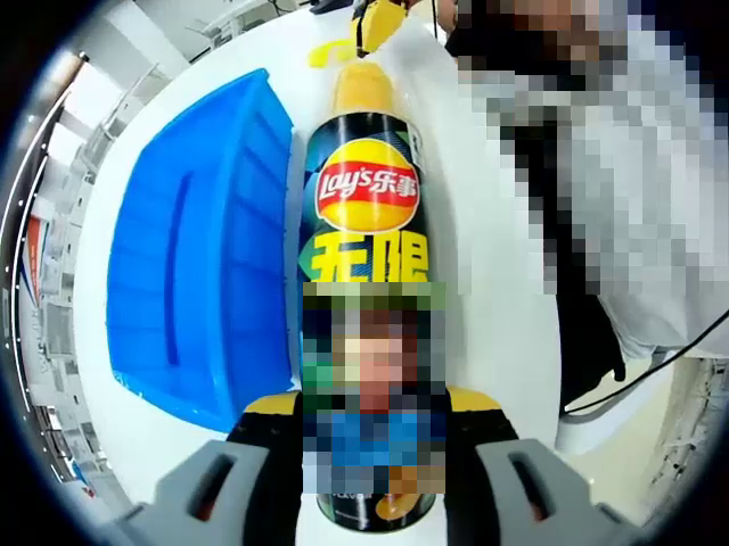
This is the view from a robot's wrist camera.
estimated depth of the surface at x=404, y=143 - 10 cm
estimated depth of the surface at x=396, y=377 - 8 cm
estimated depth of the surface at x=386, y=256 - 9 cm
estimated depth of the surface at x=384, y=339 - 8 cm
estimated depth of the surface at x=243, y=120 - 10 cm
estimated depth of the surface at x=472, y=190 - 15 cm
